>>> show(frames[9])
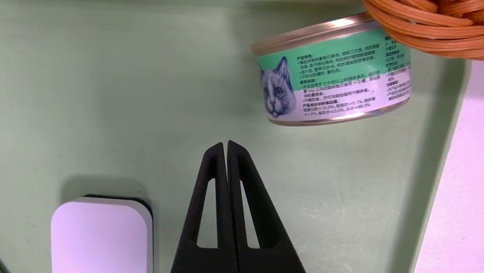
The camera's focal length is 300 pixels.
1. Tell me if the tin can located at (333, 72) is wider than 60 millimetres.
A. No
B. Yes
A. No
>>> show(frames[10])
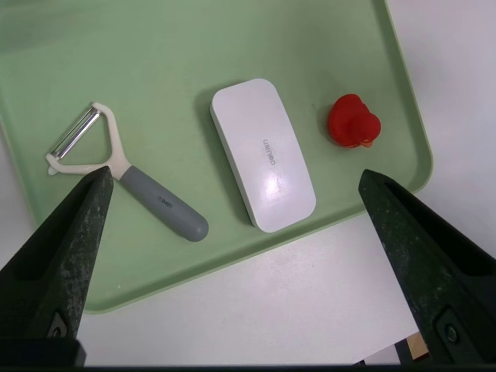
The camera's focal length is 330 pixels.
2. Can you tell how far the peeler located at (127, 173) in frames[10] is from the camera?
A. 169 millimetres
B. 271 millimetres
B. 271 millimetres
